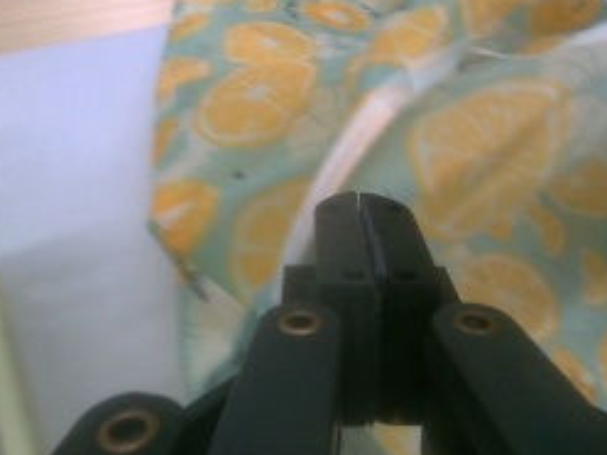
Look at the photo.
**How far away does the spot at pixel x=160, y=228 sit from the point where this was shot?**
It's roughly 22.7 centimetres from the lens.

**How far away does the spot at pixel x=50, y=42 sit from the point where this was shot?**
It's roughly 32.3 centimetres from the lens.

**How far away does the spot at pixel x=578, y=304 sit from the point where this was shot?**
It's roughly 22.7 centimetres from the lens.

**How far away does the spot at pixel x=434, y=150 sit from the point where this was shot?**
It's roughly 17.8 centimetres from the lens.

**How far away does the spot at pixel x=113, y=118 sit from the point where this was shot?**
It's roughly 27.5 centimetres from the lens.

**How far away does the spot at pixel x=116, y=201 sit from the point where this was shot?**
It's roughly 25.0 centimetres from the lens.

